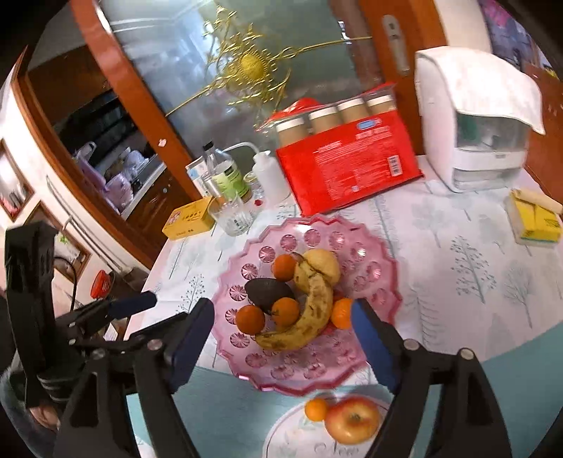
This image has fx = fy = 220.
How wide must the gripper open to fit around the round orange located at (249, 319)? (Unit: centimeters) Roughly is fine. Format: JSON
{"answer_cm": 4}

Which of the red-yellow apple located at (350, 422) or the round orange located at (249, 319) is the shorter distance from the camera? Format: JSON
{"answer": "red-yellow apple"}

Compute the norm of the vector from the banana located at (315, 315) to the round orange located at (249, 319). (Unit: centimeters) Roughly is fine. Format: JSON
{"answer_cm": 10}

